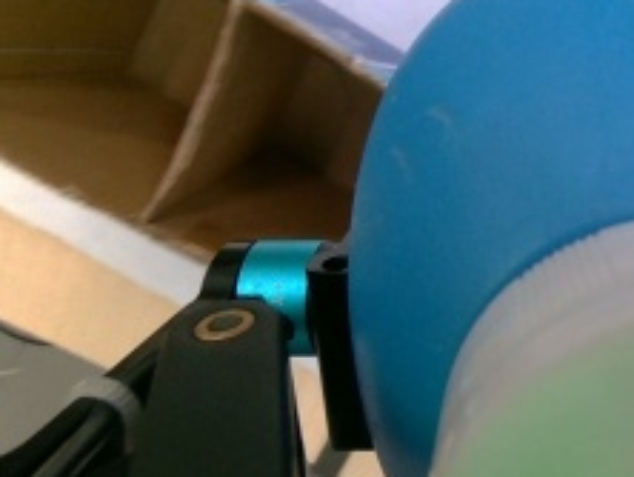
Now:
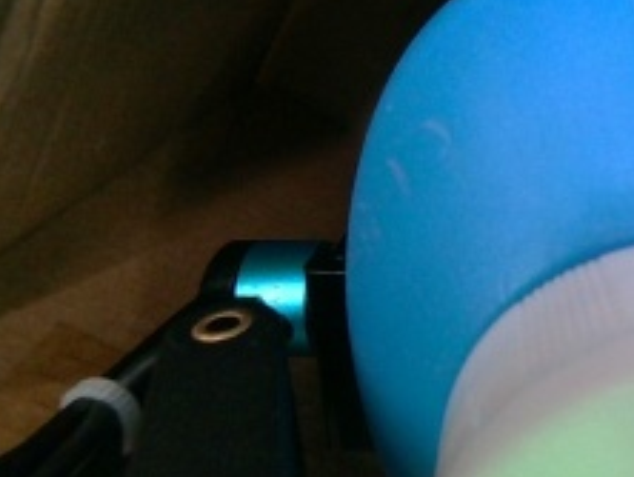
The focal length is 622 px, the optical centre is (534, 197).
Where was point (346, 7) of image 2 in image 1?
[316, 114]
